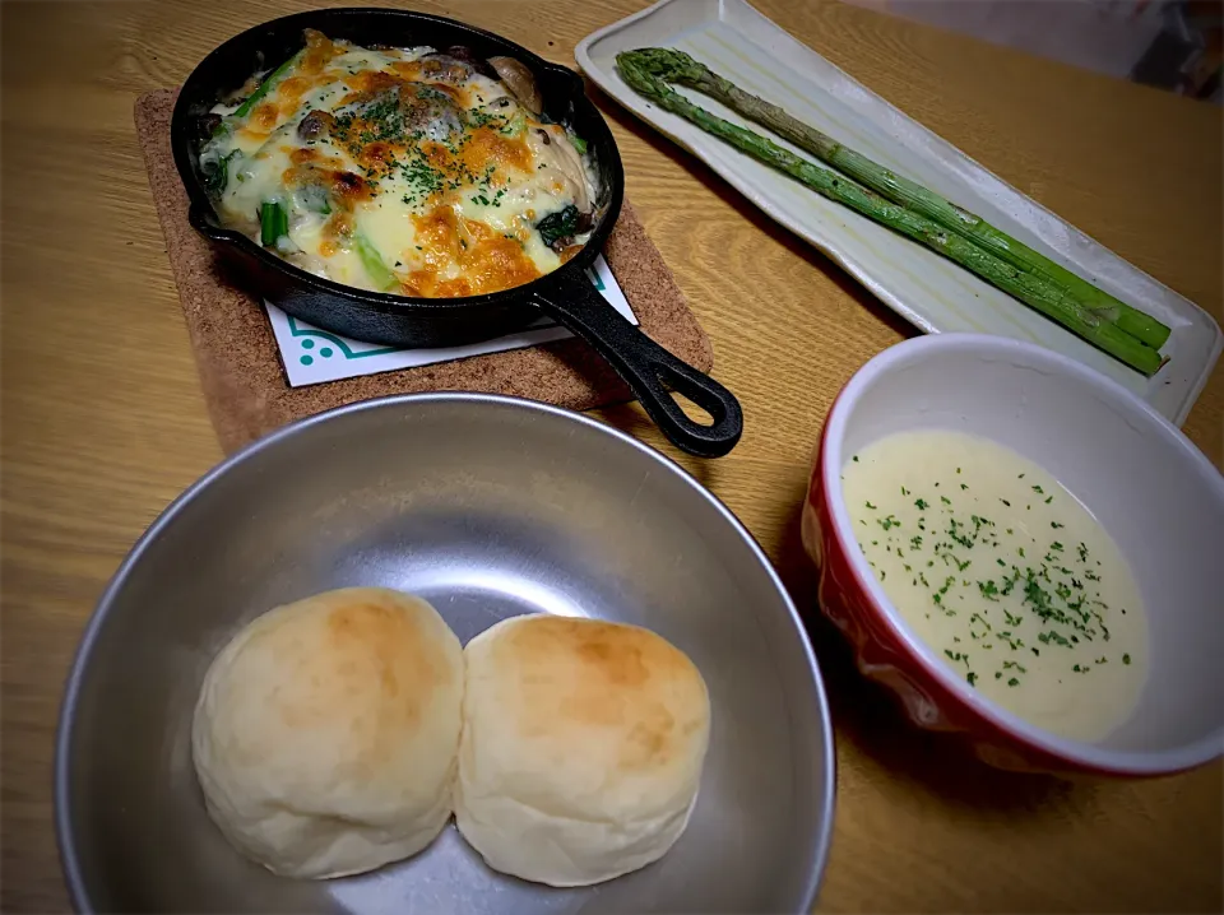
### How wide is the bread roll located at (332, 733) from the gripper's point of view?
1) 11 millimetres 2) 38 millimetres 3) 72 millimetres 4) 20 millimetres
3

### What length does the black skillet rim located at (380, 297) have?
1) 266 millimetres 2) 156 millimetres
2

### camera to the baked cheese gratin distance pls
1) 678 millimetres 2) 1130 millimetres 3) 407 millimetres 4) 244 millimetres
3

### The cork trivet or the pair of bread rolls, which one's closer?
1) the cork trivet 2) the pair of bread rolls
2

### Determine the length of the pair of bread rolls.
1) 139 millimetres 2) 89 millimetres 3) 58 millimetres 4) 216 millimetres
1

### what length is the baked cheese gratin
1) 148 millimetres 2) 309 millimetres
1

